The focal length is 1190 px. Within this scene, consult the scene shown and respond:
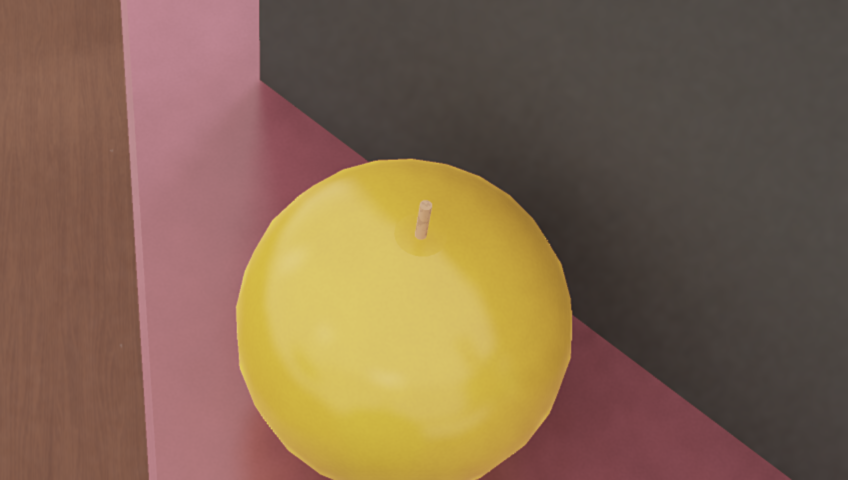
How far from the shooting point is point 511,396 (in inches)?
9.85

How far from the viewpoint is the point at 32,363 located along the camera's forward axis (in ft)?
4.32

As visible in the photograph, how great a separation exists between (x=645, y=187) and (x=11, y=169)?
131.7 centimetres

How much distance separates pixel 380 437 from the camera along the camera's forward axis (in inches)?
9.68

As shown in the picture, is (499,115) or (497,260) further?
(499,115)

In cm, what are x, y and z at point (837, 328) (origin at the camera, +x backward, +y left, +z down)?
(-26.2, -9.1, 1.9)

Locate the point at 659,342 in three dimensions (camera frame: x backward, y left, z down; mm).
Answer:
(-309, -61, 27)

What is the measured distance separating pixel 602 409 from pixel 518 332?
7.3 centimetres

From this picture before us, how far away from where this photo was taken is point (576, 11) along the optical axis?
0.26 metres

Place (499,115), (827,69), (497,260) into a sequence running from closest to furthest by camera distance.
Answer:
(827,69) < (497,260) < (499,115)

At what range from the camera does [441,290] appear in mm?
244

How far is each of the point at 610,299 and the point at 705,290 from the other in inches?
1.31

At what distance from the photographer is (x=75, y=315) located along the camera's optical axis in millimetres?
1357

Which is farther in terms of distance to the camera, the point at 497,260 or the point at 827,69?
the point at 497,260

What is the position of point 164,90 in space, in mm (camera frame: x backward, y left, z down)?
(-360, 78, -45)

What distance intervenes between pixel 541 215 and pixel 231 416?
0.310 ft

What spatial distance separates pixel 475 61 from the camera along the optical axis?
292mm

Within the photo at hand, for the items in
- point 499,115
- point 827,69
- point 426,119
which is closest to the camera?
point 827,69

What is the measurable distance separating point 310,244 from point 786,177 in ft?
0.33

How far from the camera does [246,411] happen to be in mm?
300

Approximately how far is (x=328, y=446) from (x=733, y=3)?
0.399ft

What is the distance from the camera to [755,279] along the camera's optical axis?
0.888 feet
